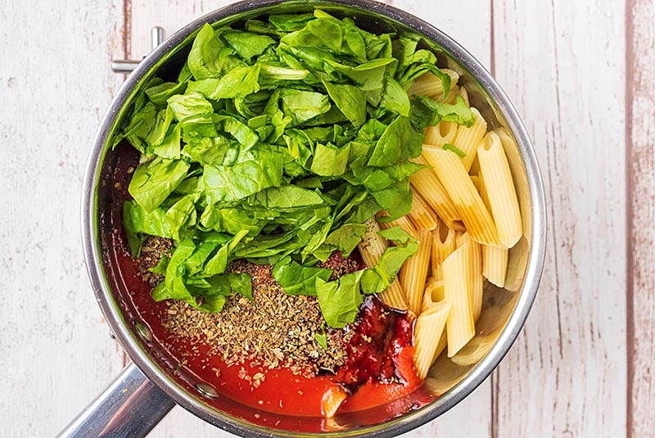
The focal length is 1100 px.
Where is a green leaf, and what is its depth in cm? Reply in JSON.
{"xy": [241, 179], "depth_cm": 43.8}
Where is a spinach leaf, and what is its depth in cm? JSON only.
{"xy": [156, 181], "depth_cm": 45.0}
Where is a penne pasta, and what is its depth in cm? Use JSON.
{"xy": [500, 190], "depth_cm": 46.0}
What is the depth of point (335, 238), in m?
0.46
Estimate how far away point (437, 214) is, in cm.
47.5
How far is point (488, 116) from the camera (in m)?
0.47
